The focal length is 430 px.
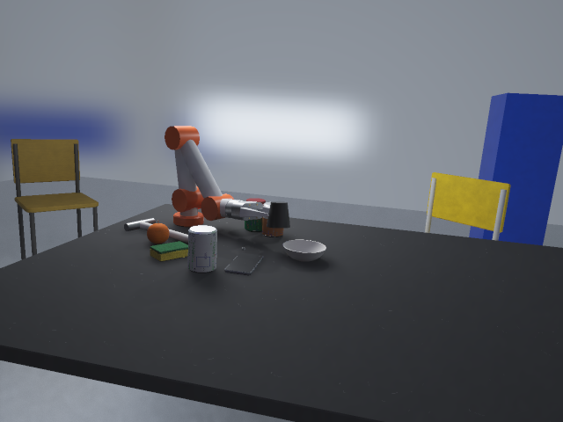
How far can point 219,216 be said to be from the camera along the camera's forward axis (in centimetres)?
147.9

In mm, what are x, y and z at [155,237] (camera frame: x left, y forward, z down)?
(379, 1300, 81)

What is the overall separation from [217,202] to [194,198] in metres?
0.118

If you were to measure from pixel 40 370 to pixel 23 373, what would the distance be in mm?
65

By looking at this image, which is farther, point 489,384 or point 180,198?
point 180,198

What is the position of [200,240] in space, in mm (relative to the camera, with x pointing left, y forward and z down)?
(205, 1090, 74)

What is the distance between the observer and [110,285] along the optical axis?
100.8 centimetres

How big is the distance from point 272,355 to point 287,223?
23.32 inches

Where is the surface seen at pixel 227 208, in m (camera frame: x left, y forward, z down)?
(0.180, 1.437, -0.007)

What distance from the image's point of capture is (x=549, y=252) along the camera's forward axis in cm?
149.2

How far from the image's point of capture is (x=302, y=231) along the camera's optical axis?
1.569m

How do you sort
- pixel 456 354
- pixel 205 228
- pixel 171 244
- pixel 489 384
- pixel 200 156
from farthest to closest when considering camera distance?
1. pixel 200 156
2. pixel 171 244
3. pixel 205 228
4. pixel 456 354
5. pixel 489 384

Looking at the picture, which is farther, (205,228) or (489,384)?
(205,228)

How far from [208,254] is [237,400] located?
50.0 centimetres

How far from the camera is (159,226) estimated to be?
4.300 ft

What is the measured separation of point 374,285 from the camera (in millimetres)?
1105

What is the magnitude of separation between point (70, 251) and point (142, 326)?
1.690 ft

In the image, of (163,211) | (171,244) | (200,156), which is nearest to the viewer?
(171,244)

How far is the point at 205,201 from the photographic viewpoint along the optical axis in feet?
4.875

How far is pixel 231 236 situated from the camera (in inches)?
57.13

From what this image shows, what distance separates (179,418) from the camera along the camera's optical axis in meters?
1.606

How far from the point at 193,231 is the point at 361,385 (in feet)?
1.905
